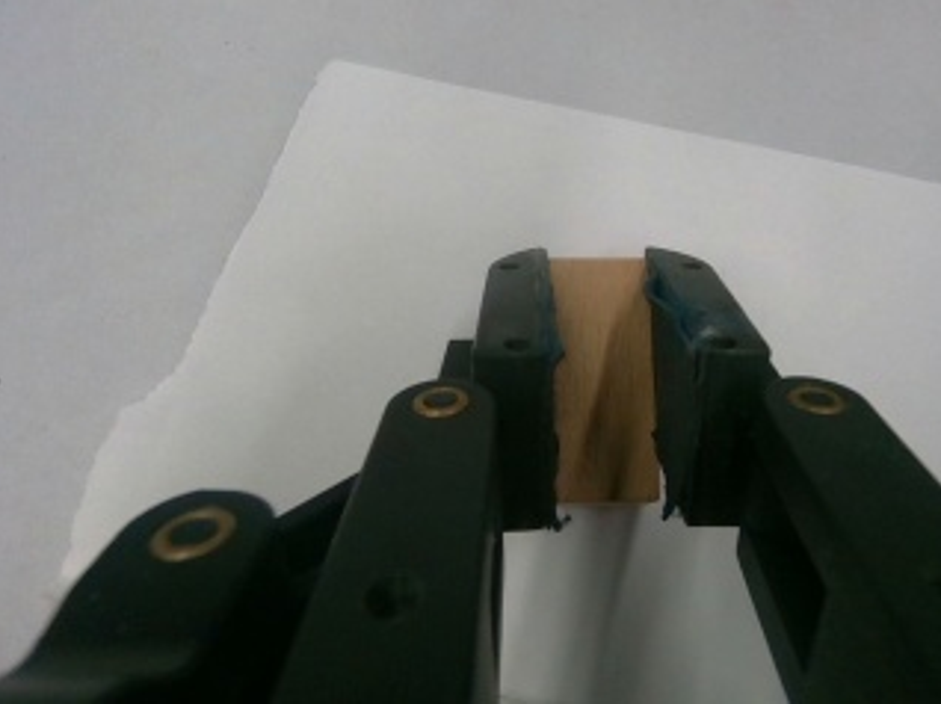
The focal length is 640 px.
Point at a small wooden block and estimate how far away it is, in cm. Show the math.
Position in the image: (602, 377)
Endpoints: (601, 260), (608, 502)
Size in pixels = √((608 − 601)² + (502 − 260)²) = 242 px
True size ≈ 3.9 cm
Depth = focal length × true size ÷ size in pixels = 640 × 3.9 ÷ 242 = 10.3 cm
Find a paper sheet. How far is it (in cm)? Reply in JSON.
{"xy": [433, 178], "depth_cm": 12.3}
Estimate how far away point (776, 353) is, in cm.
11.6
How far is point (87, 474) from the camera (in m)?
0.11
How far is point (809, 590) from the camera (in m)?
0.07
